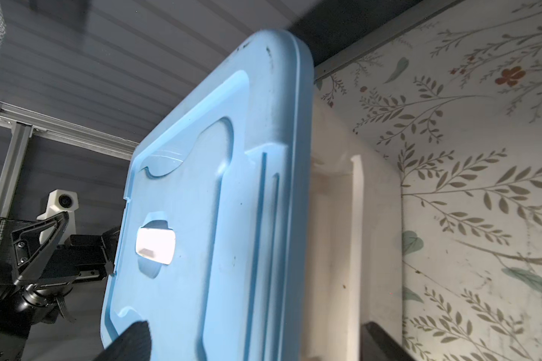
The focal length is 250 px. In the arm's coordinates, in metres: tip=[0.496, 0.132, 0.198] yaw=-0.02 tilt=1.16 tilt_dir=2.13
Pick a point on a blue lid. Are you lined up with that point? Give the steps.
Blue lid: at (221, 165)
Going straight down, the gripper lands at: (263, 335)
Error right in the image ≈ -0.030 m
Error up in the image ≈ 0.081 m
Image right, in the arm's axes = (cos(yaw), sin(yaw)) = (cos(-0.02), sin(-0.02)) = (1.000, -0.020)
Image up, in the arm's axes = (-sin(yaw), cos(yaw)) = (0.020, 1.000)
Move = error right × image right + error up × image up = -0.030 × (1.000, -0.020) + 0.081 × (0.020, 1.000) = (-0.028, 0.082) m
Goal = tip + move = (0.496, 0.132) + (-0.028, 0.082) = (0.468, 0.214) m
Distance to move = √((-0.028)² + 0.082²) = 0.087 m
Lined up (within 0.02 m)? 0.087 ≥ 0.02, so no
